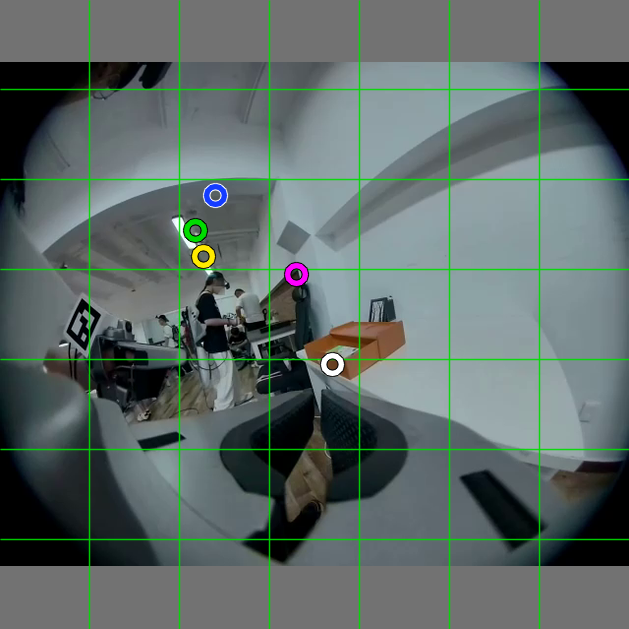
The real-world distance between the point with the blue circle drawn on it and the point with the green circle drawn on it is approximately 2.36 meters.
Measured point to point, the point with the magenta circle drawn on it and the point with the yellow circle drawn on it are 3.51 meters apart.
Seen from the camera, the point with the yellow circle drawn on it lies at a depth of 3.60 meters.
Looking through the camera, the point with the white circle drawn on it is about 0.43 meters away.
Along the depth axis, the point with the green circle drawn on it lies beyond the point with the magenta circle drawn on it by 0.41 meters.
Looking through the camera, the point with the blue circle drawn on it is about 1.12 meters away.
